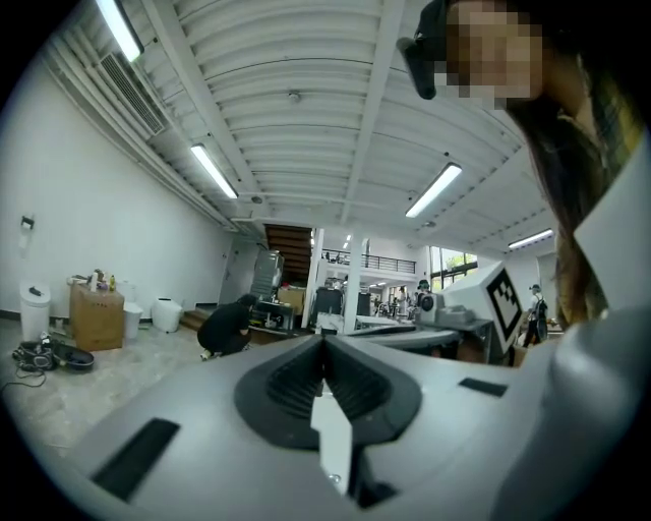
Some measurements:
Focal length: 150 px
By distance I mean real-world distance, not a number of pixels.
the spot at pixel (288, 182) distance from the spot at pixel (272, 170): 0.35m
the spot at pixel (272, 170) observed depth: 2.14m
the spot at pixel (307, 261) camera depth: 4.55m
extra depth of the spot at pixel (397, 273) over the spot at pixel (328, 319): 3.07m
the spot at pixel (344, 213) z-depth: 2.83m
